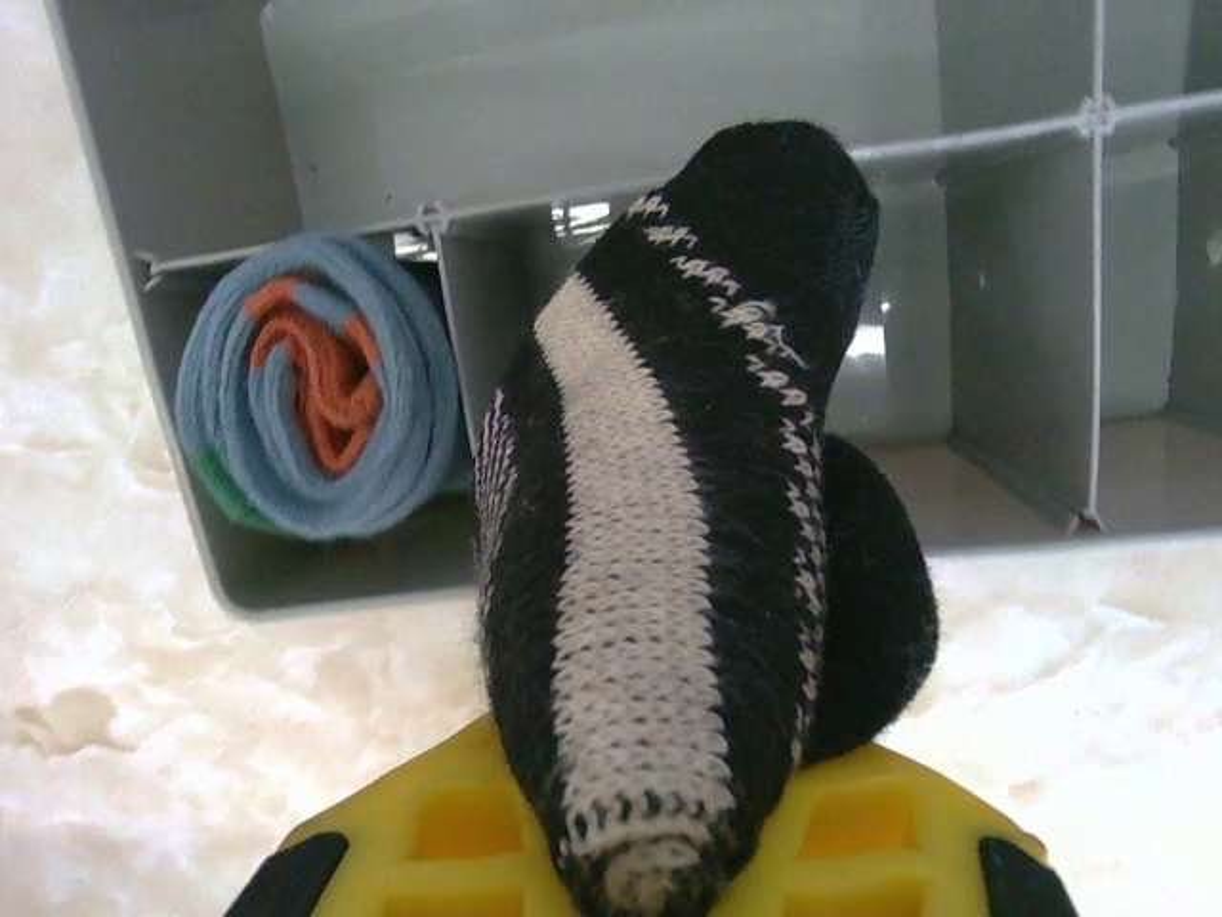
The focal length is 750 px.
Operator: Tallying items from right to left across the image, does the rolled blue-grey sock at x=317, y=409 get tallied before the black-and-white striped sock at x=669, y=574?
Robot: No.
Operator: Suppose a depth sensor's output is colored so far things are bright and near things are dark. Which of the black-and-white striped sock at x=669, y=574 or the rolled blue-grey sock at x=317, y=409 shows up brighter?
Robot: The rolled blue-grey sock.
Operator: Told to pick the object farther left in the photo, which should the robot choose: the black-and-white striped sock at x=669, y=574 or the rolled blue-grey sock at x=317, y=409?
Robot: The rolled blue-grey sock.
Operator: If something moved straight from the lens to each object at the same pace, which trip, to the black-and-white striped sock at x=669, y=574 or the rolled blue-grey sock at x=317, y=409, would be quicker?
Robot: The black-and-white striped sock.
